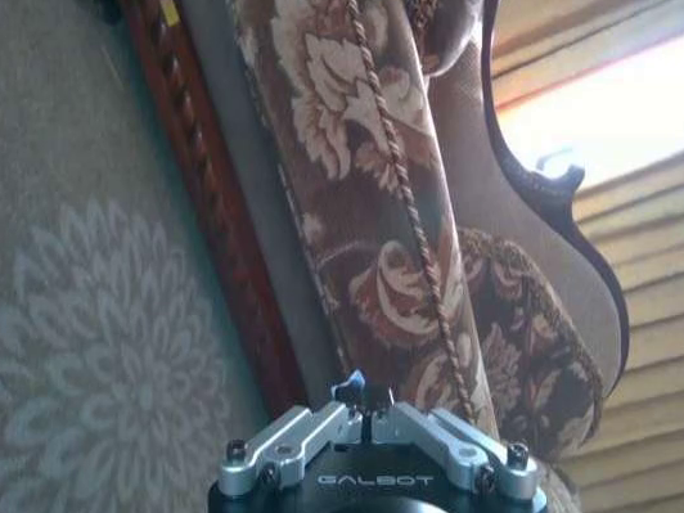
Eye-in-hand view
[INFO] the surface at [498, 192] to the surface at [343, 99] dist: 112 cm
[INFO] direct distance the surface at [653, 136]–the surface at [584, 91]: 37 cm
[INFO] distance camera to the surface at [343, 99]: 53 cm
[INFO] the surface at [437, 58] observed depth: 72 cm
